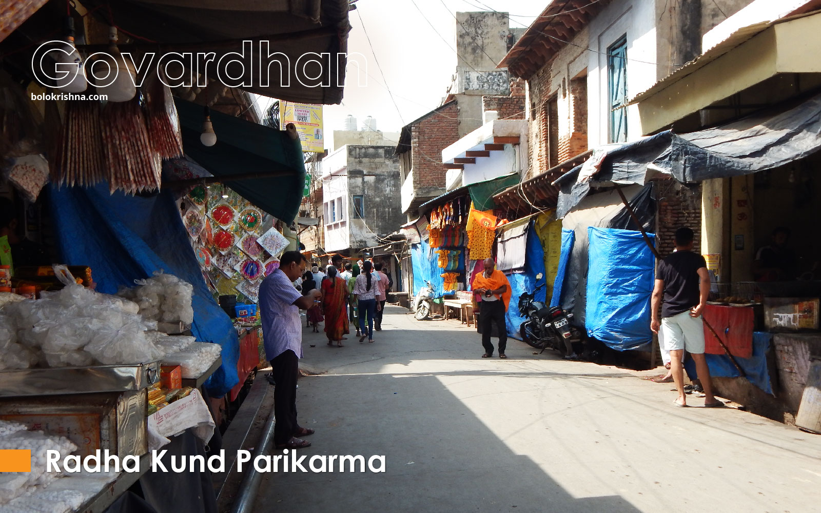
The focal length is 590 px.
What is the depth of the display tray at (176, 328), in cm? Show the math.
Edges: (157, 327), (190, 328)
Actual size ≈ 25.0 cm
Size in the image = sqrt((190 - 157)^2 + (328 - 327)^2) = 33 px
Depth = focal length * actual size / size in the image = 590 * 25.0 / 33 = 447.0 cm
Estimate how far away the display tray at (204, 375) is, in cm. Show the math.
Edges: (182, 385), (222, 361)
Actual size ≈ 28.6 cm
Size in the image = sqrt((222 - 182)^2 + (385 - 361)^2) = 47 px
Depth = focal length * actual size / size in the image = 590 * 28.6 / 47 = 359.0 cm
